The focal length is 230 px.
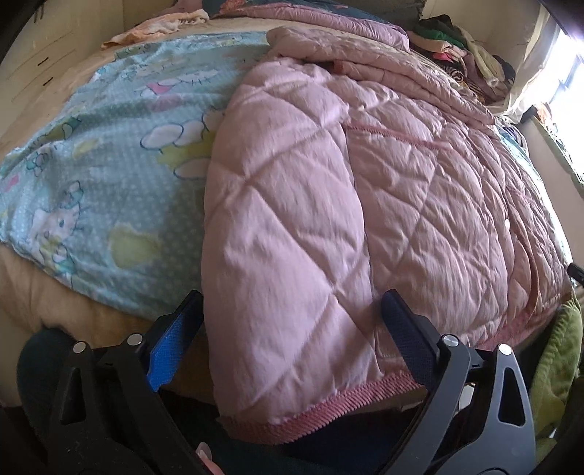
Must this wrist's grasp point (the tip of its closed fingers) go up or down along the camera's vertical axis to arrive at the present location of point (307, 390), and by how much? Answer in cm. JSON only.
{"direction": "down", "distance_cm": 2.7}

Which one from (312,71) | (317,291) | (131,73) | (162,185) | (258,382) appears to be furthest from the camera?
(131,73)

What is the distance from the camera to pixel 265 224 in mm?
97

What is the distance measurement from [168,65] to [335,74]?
293mm

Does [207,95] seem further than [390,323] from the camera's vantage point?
Yes

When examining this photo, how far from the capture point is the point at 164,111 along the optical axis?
166 millimetres

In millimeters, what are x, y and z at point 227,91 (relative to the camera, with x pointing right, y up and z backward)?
(-71, 156, -207)

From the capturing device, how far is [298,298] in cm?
8.5

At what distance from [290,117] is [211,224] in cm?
9.3

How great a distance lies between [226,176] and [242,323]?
75 millimetres

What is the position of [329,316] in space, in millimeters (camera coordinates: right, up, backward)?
(16, -36, -90)

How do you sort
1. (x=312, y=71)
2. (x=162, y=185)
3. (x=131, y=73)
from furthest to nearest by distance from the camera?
1. (x=131, y=73)
2. (x=312, y=71)
3. (x=162, y=185)

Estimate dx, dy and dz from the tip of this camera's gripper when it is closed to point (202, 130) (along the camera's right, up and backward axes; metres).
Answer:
(-0.073, 0.119, -0.031)

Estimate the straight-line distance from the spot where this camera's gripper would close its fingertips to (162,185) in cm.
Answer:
11.0

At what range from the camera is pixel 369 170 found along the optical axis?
139mm

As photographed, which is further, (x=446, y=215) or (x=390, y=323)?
(x=446, y=215)

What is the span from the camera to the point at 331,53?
231mm

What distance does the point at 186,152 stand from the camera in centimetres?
14.9

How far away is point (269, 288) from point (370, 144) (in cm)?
12.7

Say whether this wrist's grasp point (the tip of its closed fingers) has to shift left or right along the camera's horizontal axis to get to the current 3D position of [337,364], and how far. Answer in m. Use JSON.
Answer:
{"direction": "right", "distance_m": 0.020}

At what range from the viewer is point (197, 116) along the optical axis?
0.553 ft

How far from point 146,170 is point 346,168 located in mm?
141

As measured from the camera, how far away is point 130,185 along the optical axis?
5.01 inches

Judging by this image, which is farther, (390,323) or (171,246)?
(171,246)

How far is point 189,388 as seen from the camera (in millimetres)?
86

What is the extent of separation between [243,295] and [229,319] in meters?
0.011

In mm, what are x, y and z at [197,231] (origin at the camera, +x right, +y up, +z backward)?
(-56, 1, -125)
